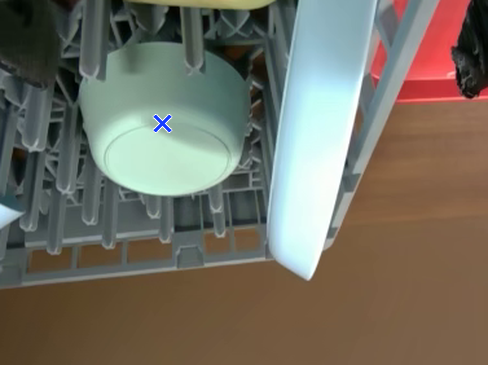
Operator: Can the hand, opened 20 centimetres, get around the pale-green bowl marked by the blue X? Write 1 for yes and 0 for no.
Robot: 1
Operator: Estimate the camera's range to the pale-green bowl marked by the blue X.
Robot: 24.7 centimetres
